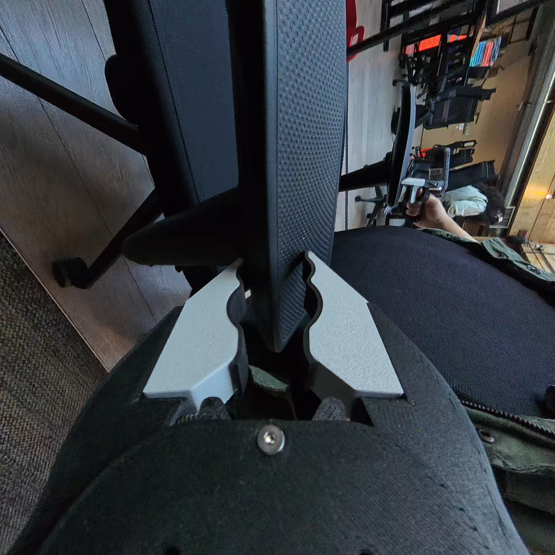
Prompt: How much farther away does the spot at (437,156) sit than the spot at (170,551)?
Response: Depth-wise, the spot at (437,156) exceeds the spot at (170,551) by 24.1 inches.

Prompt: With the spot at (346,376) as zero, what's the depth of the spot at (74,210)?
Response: The depth gap between the spot at (346,376) and the farther spot at (74,210) is 18.3 inches.

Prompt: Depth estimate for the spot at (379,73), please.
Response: Along the camera's viewing axis, the spot at (379,73) is 98.3 inches out.

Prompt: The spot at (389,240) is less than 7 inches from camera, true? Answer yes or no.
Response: no

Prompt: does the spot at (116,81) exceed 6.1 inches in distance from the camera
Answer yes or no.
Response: yes

